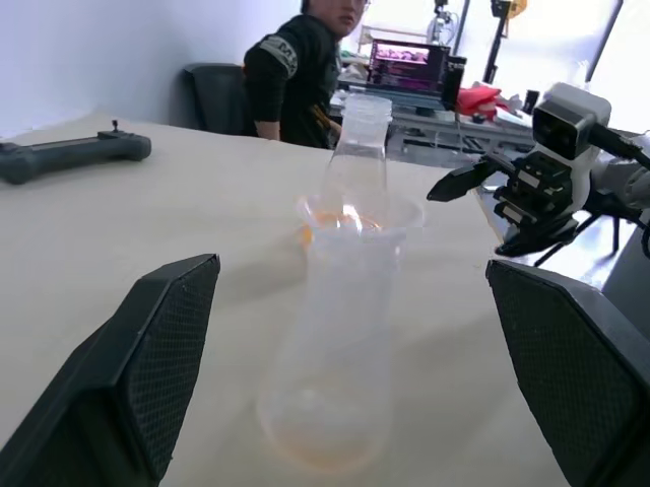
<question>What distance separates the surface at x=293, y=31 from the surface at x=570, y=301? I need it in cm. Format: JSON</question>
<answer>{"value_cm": 111}</answer>
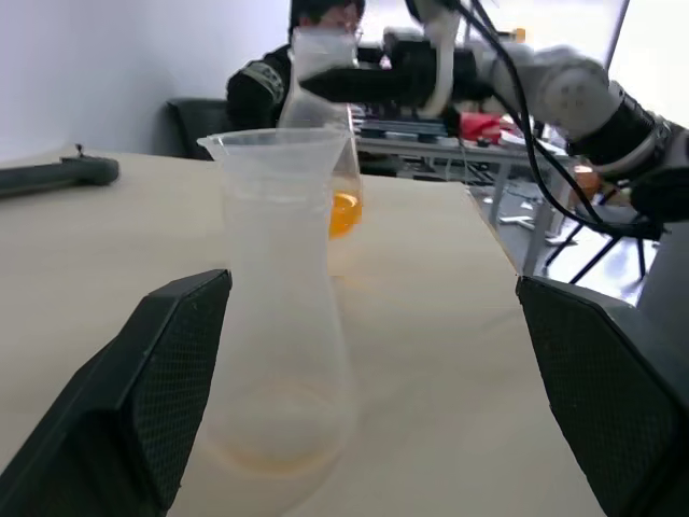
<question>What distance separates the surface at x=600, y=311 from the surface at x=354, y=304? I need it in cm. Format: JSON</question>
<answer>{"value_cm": 27}</answer>
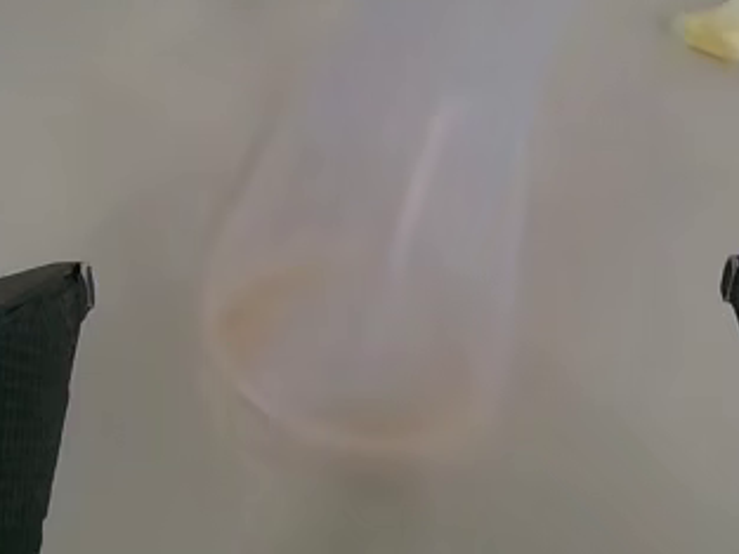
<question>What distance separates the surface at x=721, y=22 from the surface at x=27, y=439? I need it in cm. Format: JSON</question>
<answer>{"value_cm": 57}</answer>
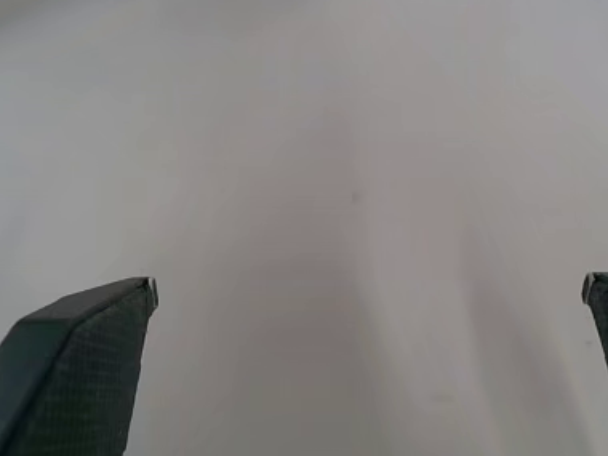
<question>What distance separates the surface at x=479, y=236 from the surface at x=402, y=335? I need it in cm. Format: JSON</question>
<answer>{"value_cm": 4}</answer>
